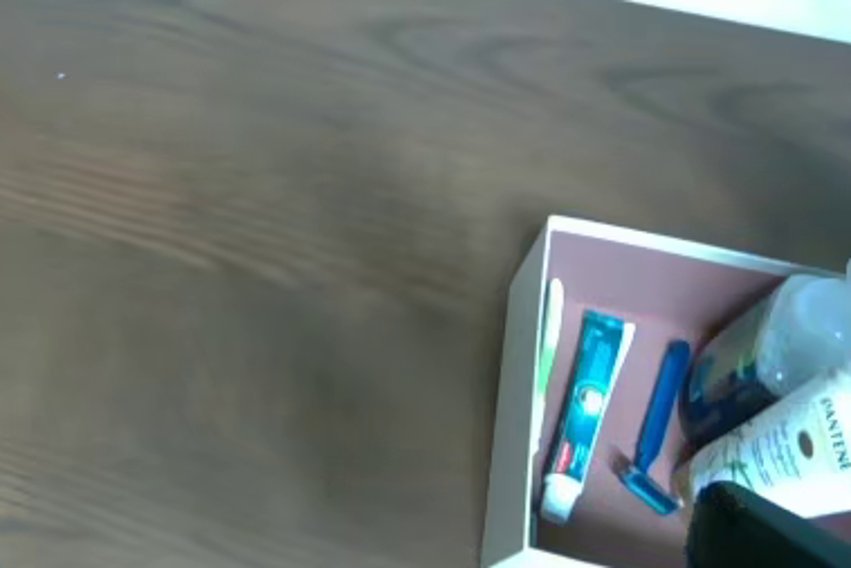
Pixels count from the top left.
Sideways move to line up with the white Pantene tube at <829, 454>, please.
The side offset from the fingertips to the white Pantene tube at <829, 454> works out to 21.9 cm right.
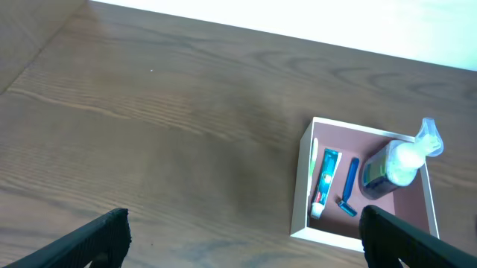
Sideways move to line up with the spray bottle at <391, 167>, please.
The side offset from the fingertips to the spray bottle at <391, 167> works out to 23.3 cm right.
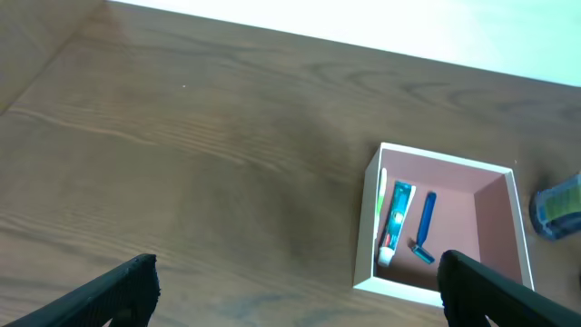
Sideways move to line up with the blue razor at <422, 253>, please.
The side offset from the fingertips to the blue razor at <422, 253> works out to 19.2 cm right.
